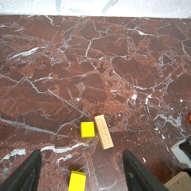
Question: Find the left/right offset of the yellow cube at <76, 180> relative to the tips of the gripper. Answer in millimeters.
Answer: 12mm left

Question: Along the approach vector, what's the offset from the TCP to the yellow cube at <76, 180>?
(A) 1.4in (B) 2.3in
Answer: (B) 2.3in

